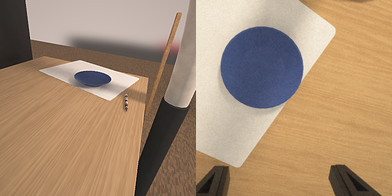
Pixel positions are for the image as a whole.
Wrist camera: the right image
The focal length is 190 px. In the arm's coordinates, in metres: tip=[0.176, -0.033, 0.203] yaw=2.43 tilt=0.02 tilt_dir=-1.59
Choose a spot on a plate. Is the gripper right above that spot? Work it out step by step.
Plate: at (261, 67)
Spot straight below the gripper: (269, 61)
Gap right in the image ≈ -0.015 m
Gap up in the image ≈ -0.013 m
Image right, in the arm's axes = (cos(yaw), sin(yaw)) = (cos(2.43), sin(2.43)) = (-0.757, 0.653)
Image up, in the arm's axes = (-sin(yaw), cos(yaw)) = (-0.653, -0.757)
Move = gap right · image right + gap up · image up = -0.015 · (-0.757, 0.653) + (-0.013) · (-0.653, -0.757) = (0.020, 0.000) m
Target = tip + move = (0.176, -0.033) + (0.020, 0.000) = (0.196, -0.033) m
Length of the move = √(0.020² + 0.000²) = 0.02000 m
Lined up (within 0.02 m)? 0.02000 ≥ 0.02, so no
